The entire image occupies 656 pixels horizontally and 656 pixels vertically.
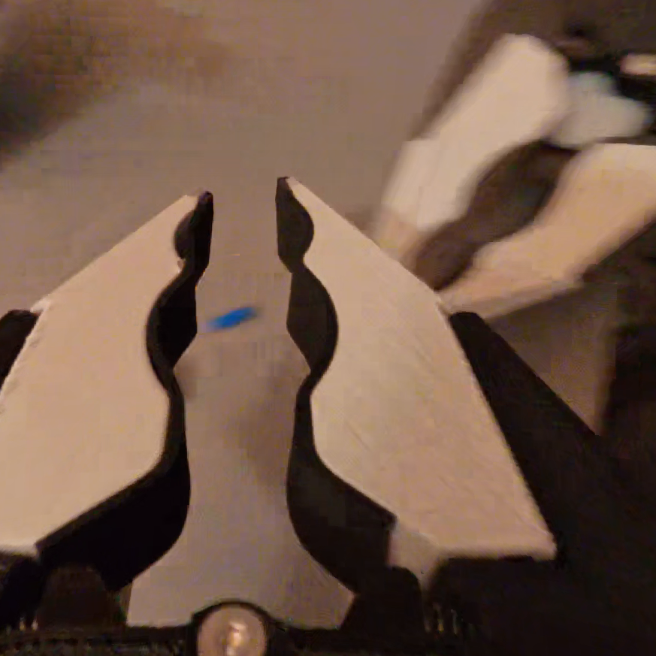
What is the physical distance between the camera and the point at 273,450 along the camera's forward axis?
8.89 inches

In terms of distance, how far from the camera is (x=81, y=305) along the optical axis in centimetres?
9.3

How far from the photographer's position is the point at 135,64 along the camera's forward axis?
285 millimetres

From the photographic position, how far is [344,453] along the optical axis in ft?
0.25

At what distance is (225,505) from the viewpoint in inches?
8.46

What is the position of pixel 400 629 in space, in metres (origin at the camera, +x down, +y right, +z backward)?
(0.027, 0.006, -0.061)

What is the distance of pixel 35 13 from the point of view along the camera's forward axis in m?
0.28

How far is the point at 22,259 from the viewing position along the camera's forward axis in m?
0.23

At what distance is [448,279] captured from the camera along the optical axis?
19.7 centimetres

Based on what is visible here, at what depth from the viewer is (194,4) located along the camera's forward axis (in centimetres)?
31.0
